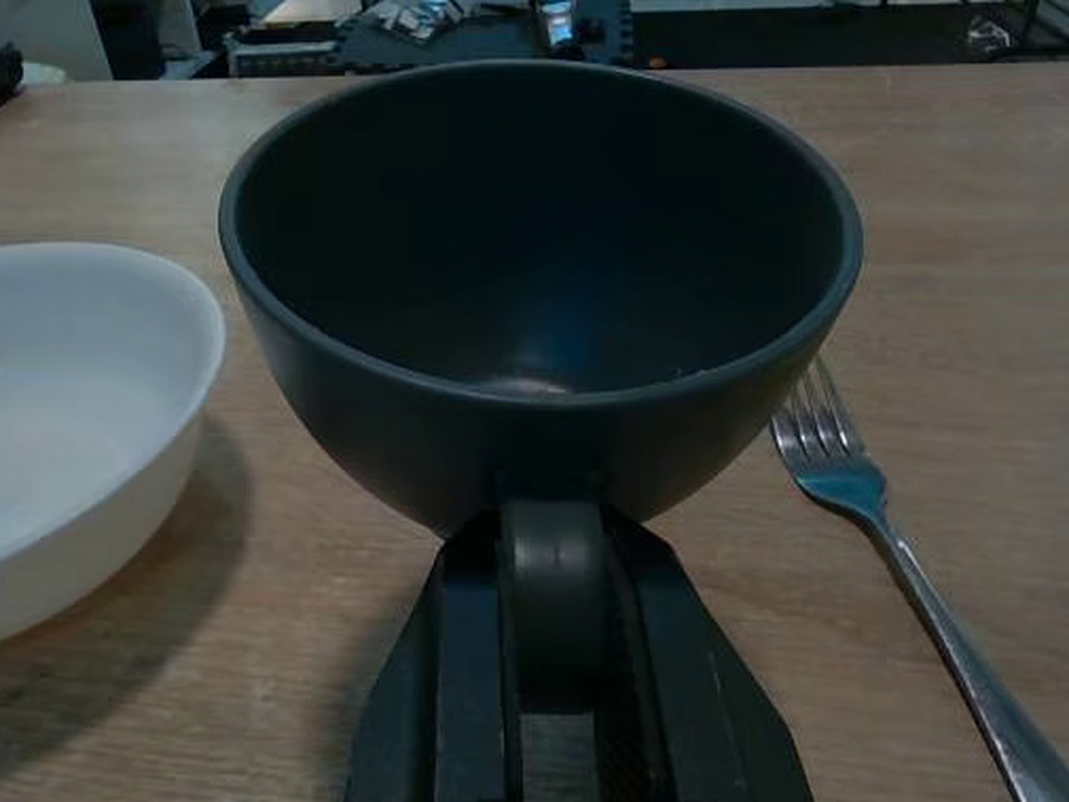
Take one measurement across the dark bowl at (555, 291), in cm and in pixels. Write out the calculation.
Physical span: about 7.2 cm
Endpoints: (249, 311), (855, 272)
Apparent span = sqrt((855 - 249)^2 + (311 - 272)^2) = 607 px
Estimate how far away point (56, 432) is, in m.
0.240
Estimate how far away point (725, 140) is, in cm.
13.9
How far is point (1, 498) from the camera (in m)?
0.228
